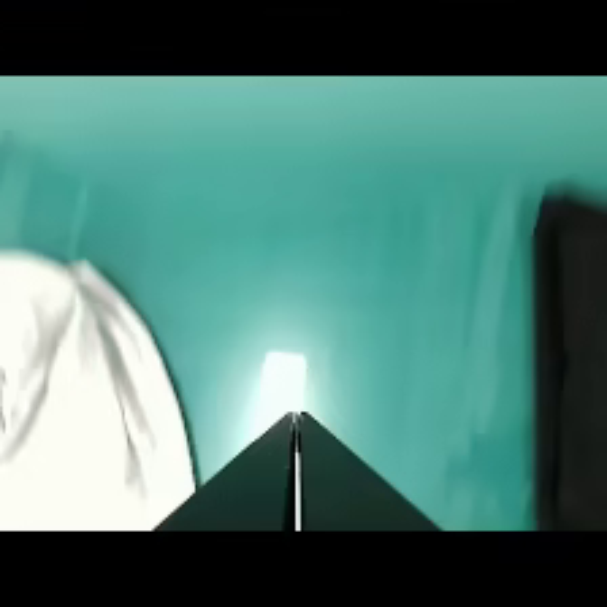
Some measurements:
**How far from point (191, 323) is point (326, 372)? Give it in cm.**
13.3 centimetres

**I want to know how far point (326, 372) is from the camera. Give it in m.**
0.512 metres

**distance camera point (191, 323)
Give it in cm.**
56.0 centimetres

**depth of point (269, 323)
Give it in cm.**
53.7 centimetres

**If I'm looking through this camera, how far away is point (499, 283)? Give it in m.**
0.482 metres

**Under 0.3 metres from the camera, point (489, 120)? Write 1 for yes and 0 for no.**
0

